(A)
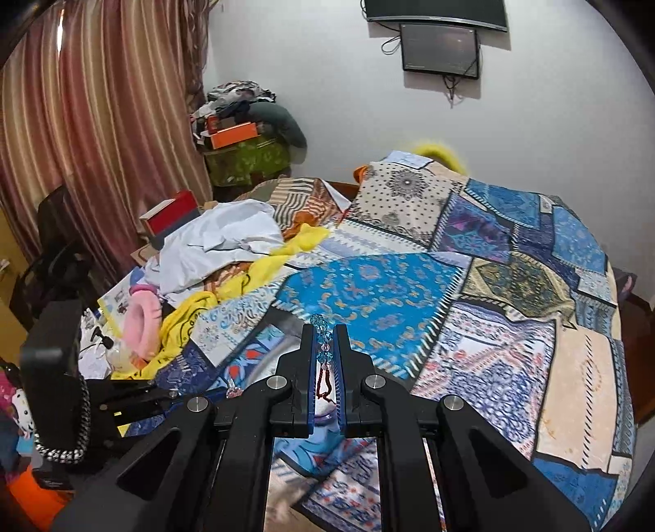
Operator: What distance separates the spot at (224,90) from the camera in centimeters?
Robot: roughly 125.3 centimeters
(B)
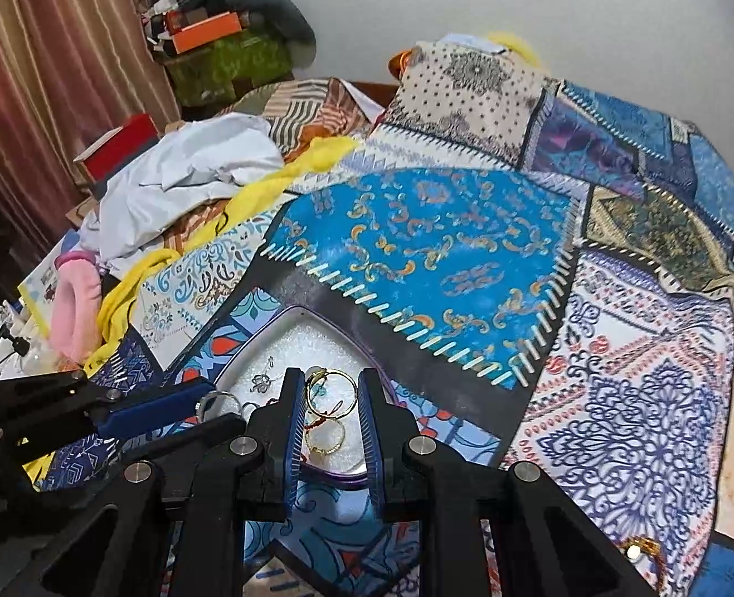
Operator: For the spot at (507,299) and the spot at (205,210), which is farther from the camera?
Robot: the spot at (205,210)
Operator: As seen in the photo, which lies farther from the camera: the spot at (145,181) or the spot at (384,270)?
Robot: the spot at (145,181)
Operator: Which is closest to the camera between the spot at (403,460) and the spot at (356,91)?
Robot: the spot at (403,460)
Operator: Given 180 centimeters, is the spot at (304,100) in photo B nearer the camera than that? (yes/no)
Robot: yes
